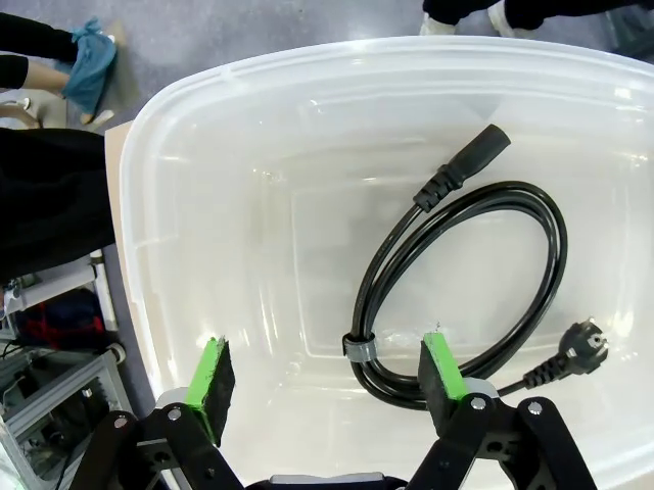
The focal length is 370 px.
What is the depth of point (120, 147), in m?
0.256
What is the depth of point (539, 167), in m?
0.203
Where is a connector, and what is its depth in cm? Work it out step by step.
Position in the image: (471, 160)
Endpoints: (451, 158), (468, 178)
Apparent size = √((468 - 451)² + (178 - 158)²) = 26 px
True size ≈ 1.4 cm
Distance from the camera = focal length × true size / apparent size = 370 × 1.4 / 26 = 19.9 cm
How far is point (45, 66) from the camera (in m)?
0.869
